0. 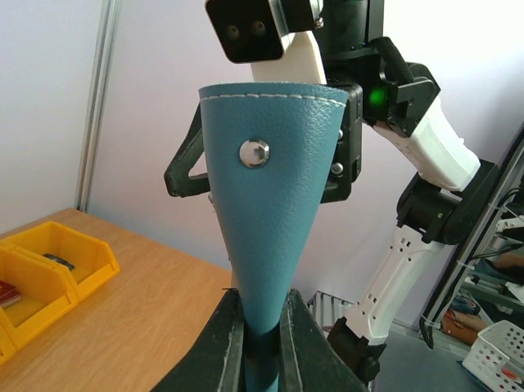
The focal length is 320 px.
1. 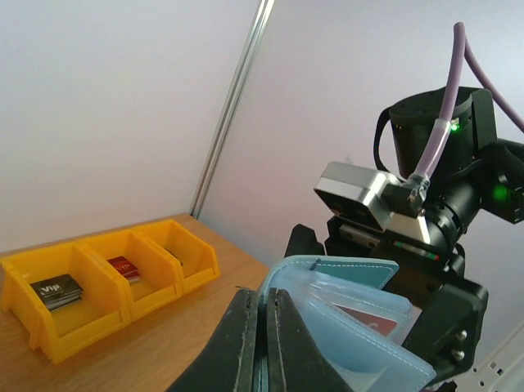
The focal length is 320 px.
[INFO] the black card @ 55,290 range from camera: 533 mm
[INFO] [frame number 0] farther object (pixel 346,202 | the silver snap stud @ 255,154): pixel 346,202
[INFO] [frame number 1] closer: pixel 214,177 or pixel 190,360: pixel 190,360
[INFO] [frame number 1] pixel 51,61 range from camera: 517 mm
